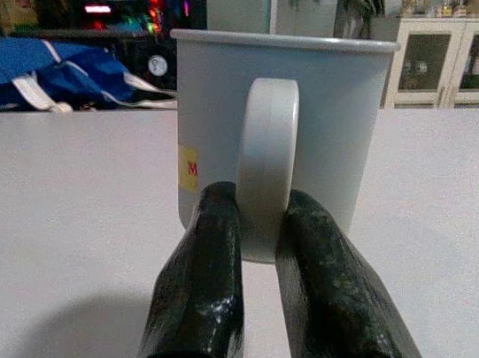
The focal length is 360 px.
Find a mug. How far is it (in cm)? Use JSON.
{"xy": [286, 121], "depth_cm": 8.4}
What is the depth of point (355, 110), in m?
0.112
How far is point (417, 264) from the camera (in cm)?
22.9
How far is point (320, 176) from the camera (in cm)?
11.8
